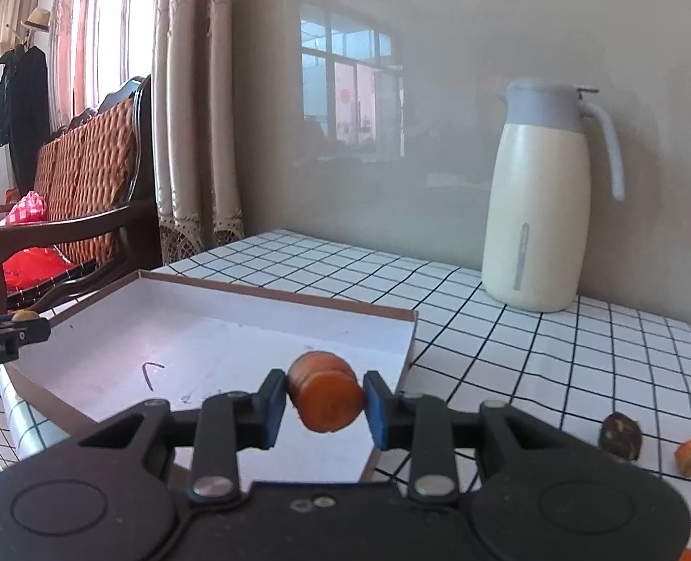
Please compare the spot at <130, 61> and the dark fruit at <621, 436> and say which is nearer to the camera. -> dark fruit at <621, 436>
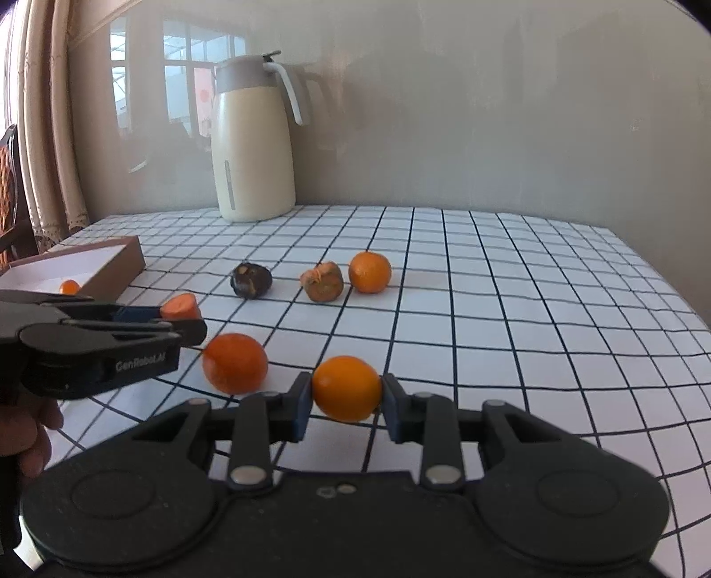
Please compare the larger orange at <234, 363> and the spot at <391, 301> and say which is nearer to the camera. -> larger orange at <234, 363>
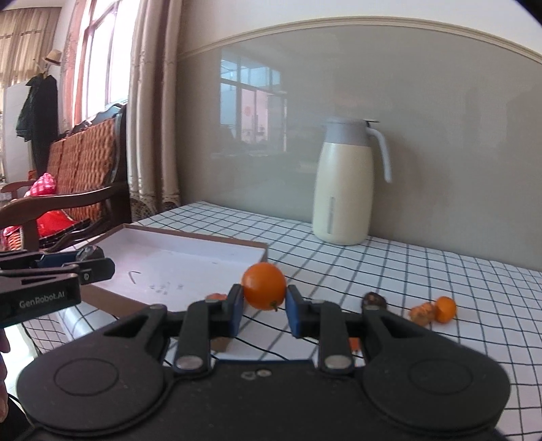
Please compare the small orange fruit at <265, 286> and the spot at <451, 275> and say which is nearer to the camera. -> small orange fruit at <265, 286>
